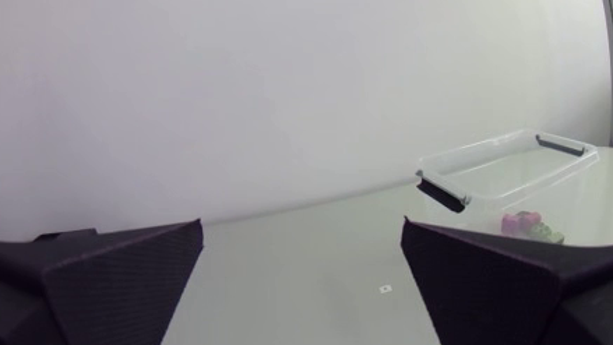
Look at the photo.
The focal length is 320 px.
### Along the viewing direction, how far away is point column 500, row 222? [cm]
32.0 centimeters

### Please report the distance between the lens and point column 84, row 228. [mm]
759 millimeters

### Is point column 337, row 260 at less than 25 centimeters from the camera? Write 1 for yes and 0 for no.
0

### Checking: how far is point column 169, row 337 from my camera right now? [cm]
41.4 centimeters

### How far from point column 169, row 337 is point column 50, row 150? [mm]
653 millimeters

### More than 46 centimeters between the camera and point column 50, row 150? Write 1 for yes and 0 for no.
1

